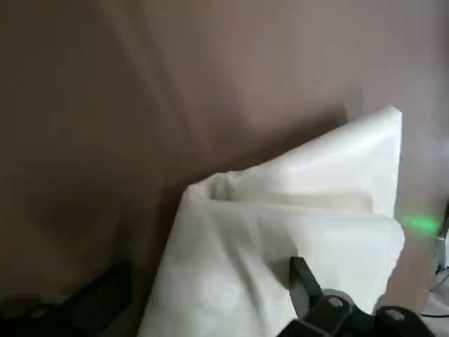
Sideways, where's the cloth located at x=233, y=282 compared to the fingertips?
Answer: 1.2 centimeters to the right.
